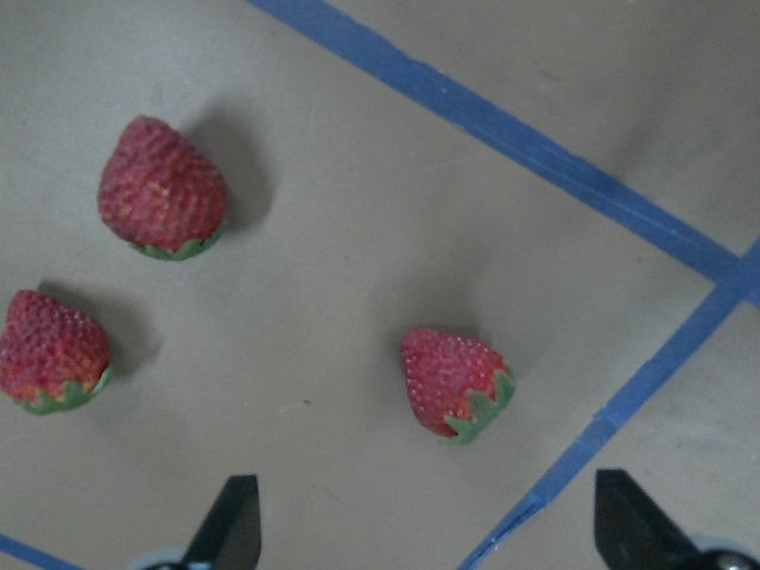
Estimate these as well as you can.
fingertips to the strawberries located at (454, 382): 3.1 cm.
